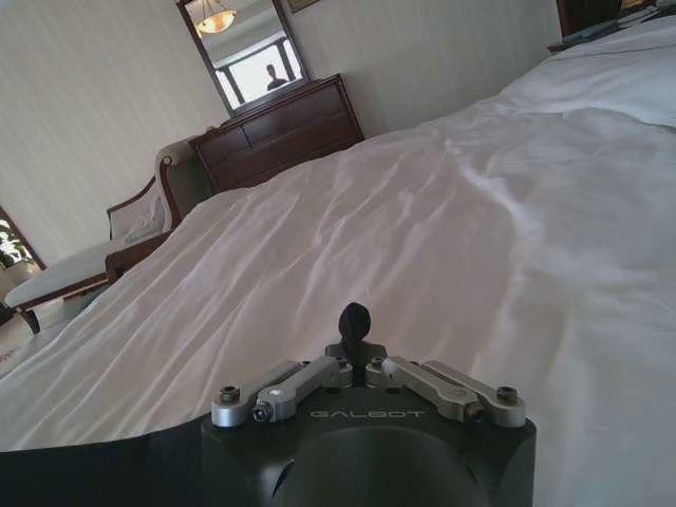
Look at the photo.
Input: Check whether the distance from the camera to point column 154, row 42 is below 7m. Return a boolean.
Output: True
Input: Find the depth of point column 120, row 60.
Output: Its depth is about 3.2m.
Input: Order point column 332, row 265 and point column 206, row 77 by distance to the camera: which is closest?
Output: Point column 332, row 265 is nearer the lens.
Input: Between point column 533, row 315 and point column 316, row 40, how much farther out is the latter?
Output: My estimate is 2.7m.
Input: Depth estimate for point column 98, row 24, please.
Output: Roughly 3.1m from the viewpoint.
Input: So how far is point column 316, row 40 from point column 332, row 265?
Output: About 3.0m, straight-line.
